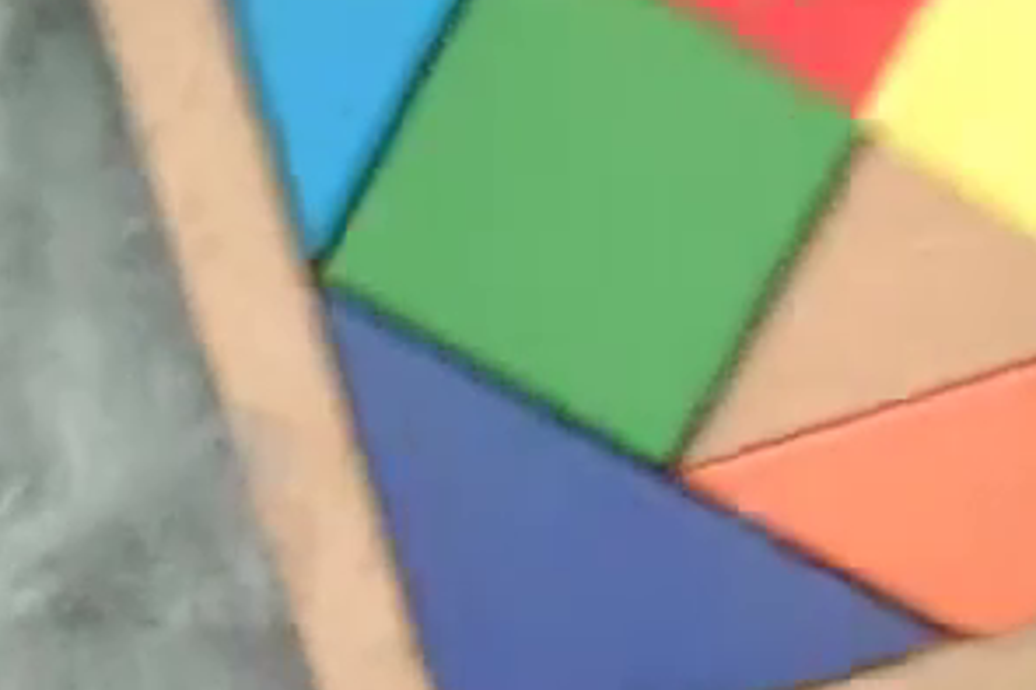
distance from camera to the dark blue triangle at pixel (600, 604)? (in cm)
about 15.5cm

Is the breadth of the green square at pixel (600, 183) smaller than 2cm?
no

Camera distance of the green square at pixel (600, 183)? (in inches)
about 5.7in

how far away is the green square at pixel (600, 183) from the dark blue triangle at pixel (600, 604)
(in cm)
about 4.0cm

